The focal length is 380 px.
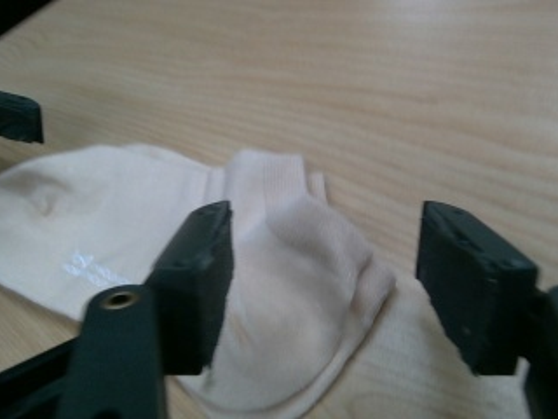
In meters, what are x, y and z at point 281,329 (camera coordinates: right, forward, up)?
(0.001, 0.122, -0.038)

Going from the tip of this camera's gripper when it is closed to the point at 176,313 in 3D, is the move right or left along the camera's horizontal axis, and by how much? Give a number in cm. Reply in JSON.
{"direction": "left", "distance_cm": 3.2}

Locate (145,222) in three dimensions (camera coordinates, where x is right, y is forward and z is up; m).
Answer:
(-0.059, 0.171, -0.006)

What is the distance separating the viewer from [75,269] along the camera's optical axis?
0.17 meters

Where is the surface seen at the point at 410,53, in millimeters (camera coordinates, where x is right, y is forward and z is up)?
(69, 195, 82)

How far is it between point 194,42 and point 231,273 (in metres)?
0.23

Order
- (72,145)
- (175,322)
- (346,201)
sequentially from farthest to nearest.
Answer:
(72,145)
(346,201)
(175,322)

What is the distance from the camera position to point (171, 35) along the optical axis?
0.30 m

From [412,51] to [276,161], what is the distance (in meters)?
0.10

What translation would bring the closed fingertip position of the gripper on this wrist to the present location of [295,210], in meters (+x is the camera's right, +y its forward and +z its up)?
(-0.008, 0.014, 0.006)

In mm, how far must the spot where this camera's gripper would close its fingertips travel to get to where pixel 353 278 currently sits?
21

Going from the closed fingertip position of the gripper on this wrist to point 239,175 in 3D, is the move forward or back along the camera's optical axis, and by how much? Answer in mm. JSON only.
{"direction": "forward", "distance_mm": 50}

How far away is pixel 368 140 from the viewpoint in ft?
0.55

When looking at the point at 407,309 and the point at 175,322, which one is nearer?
the point at 175,322

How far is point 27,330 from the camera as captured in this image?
0.16 m

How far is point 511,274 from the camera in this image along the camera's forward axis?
6.3cm

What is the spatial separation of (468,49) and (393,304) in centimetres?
13.9

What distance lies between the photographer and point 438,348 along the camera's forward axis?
109 millimetres

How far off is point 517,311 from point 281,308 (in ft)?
0.24

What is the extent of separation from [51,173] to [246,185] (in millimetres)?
105

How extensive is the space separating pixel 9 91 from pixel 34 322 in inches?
9.84

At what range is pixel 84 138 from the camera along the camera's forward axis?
0.24m

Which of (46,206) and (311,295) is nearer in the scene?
(311,295)

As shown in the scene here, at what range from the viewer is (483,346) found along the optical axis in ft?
0.23

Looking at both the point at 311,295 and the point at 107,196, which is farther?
the point at 107,196

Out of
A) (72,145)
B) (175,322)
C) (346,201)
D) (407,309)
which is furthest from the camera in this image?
(72,145)

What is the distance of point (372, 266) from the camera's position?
12.6 centimetres
